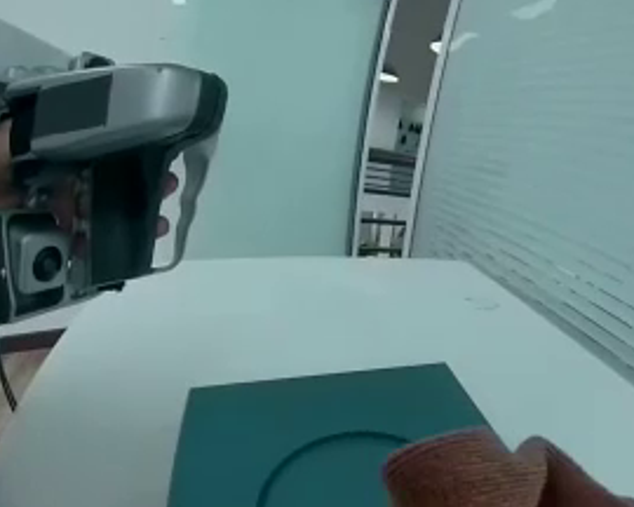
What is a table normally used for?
A table is normally used to hold things on a flat surface while people work or eat.

Given the spot at <475, 482> and the spot at <501, 329>, return the one farther from the camera.
Probably the spot at <501, 329>.

What distance separates the point at <306, 463> from the camera in inches?
I'd say 5.6 inches.

Let me know the depth of the spot at <294, 501>. [inches]
Roughly 4.8 inches.

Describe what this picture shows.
A white table with a flat green square on it stands by glass panels, with a hand-held grey and black device on the left and something reddish-brown at the bottom right.

Find the distance between the spot at <548, 160> and the camera. [inches]
The depth is 19.7 inches.

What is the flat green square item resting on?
It is resting on a white table.

